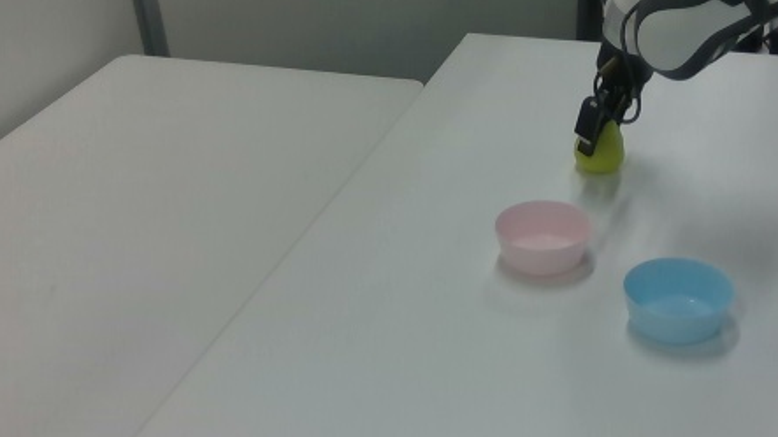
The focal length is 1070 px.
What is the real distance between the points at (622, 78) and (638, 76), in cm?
1.9
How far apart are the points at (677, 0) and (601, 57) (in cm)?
22.3
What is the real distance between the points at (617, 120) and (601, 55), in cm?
14.6
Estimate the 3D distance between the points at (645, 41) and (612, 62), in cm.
16.9
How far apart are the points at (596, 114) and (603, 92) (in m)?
0.035
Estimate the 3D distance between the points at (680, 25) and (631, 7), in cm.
14.5
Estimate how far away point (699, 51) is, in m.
1.145
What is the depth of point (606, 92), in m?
1.374
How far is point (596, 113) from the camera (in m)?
1.363
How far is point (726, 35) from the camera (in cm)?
112.0
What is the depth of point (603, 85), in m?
1.369
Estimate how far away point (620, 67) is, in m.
1.337
